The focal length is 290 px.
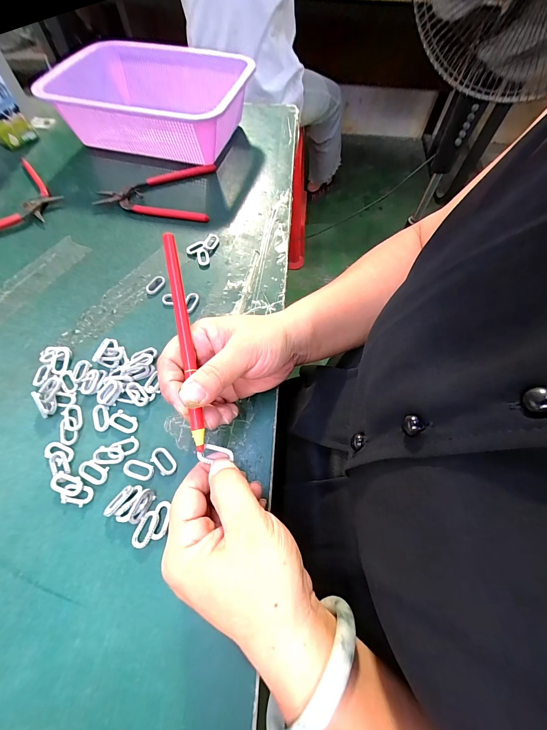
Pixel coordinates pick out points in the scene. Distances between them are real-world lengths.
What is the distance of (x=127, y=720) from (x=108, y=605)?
0.059m

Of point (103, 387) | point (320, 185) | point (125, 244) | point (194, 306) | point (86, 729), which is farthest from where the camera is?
point (320, 185)

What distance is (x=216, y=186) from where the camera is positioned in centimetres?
41.2

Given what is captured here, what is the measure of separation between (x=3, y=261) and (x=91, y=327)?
0.517 ft

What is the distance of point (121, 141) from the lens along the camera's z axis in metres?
0.410

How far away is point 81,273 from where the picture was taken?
334mm

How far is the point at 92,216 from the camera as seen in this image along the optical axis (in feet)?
1.232

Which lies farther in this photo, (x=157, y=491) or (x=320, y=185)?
(x=320, y=185)

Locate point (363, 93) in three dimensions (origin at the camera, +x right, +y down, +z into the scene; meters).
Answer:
(0.519, -1.567, 1.695)

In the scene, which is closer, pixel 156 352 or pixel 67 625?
pixel 67 625

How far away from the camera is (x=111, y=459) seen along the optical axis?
0.240 meters

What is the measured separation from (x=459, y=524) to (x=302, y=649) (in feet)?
0.316

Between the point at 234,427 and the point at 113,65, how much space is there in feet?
1.875

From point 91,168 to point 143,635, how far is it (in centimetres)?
55.0

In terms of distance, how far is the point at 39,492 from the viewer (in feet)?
0.757

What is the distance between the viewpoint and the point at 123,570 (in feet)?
0.680

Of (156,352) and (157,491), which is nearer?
(157,491)

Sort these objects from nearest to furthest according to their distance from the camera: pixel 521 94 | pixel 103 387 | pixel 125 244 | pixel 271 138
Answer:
pixel 103 387, pixel 125 244, pixel 271 138, pixel 521 94

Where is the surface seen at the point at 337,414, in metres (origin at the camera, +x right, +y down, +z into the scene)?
(0.055, 0.043, 0.251)

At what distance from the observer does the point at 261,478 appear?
0.771ft

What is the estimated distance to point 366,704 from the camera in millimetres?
139

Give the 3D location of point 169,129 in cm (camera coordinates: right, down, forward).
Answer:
(-13.1, -29.7, 37.0)

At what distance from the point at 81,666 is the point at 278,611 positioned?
150 mm
